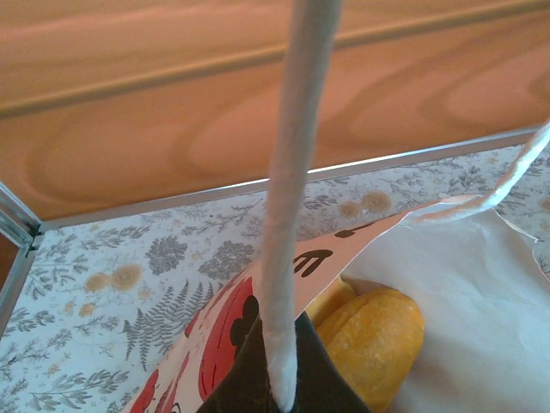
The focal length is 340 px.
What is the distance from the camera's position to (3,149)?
0.459 m

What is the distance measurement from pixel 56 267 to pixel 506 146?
0.692 meters

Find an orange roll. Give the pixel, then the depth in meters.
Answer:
(374, 340), 0.195 meters

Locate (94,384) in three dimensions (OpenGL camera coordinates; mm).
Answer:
(-196, -193, -359)

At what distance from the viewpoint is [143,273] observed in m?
0.445

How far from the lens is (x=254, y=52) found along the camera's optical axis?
0.412m

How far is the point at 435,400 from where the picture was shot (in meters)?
0.222

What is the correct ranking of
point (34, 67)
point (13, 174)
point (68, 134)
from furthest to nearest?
point (13, 174) > point (68, 134) > point (34, 67)

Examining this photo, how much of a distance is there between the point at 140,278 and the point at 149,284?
1.8cm

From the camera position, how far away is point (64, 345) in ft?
1.288

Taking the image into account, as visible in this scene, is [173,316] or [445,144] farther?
[445,144]

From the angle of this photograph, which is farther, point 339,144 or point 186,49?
point 339,144

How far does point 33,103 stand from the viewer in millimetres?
419

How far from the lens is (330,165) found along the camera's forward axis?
558 millimetres

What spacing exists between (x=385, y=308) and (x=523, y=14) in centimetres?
44.4

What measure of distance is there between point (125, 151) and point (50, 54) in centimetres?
14.9

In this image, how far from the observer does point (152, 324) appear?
0.396 m

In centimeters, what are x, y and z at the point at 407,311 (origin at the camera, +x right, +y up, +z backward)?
(8.3, -6.6, -20.8)
